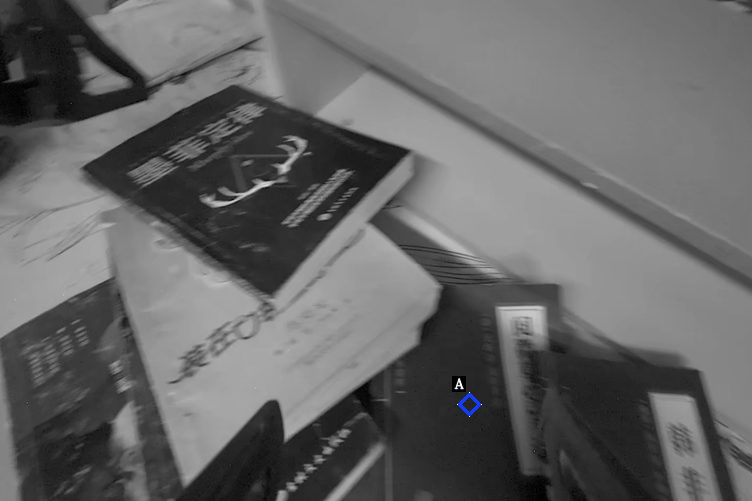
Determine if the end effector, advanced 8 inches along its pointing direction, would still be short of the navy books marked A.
No.
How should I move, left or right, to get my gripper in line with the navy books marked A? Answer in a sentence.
From the hand's current position, the navy books marked A is to the right.
